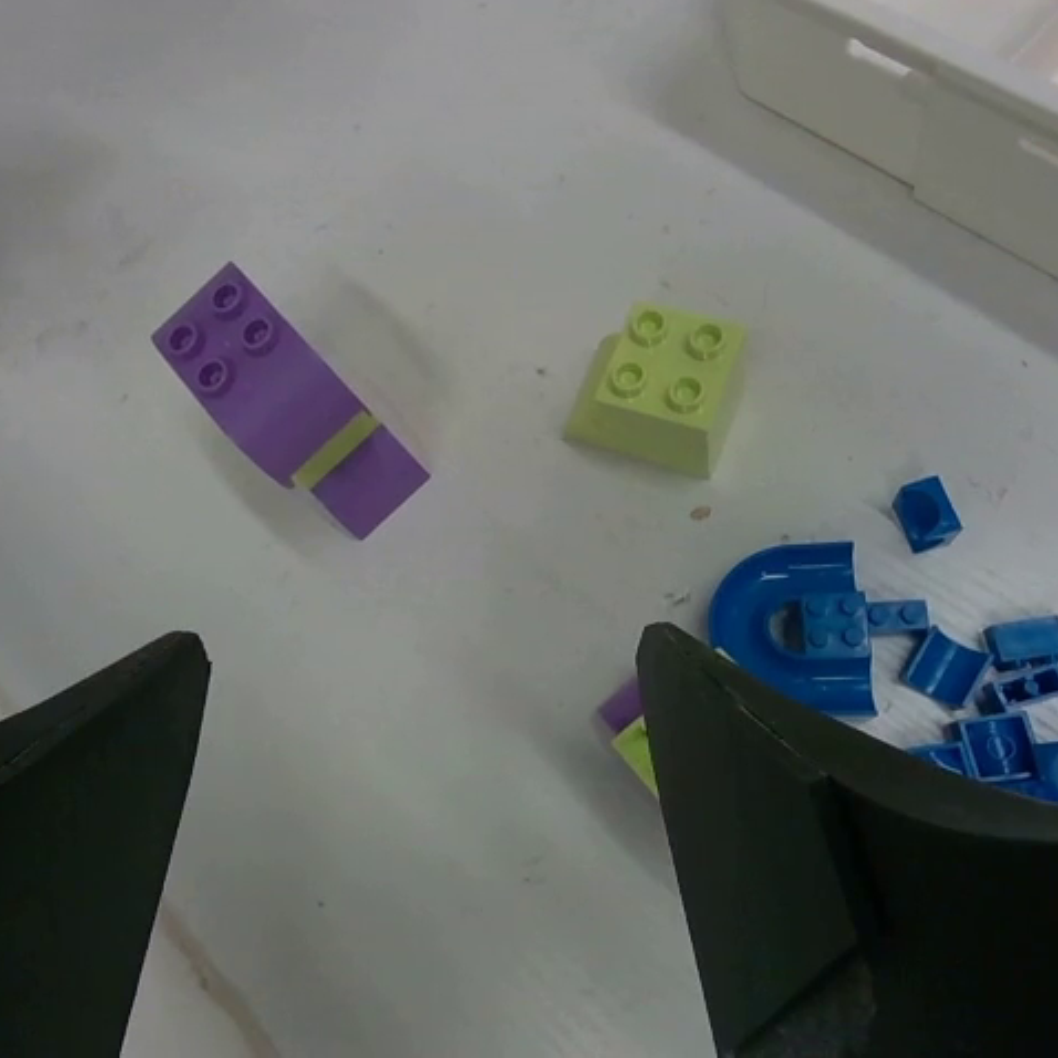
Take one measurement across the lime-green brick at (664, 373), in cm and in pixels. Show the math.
Physical span ≈ 4.4 cm
Edge pixels: (640, 457), (682, 312)
Apparent span = sqrt((682 - 640)^2 + (457 - 312)^2) = 151 px
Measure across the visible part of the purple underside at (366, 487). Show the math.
Physical span ≈ 3.1 cm
Edge pixels: (334, 517), (406, 451)
Apparent span = sqrt((406 - 334)^2 + (517 - 451)^2) = 98 px
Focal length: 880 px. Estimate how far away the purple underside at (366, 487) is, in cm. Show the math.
Depth = focal length * physical span / apparent span = 880 * 3.1 / 98 = 27.8 cm
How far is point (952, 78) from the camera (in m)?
0.21
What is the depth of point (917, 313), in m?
0.26
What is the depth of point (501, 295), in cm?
29.9
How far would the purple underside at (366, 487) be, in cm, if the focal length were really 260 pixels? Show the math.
Depth = focal length * physical span / apparent span = 260 * 3.1 / 98 = 8.2 cm
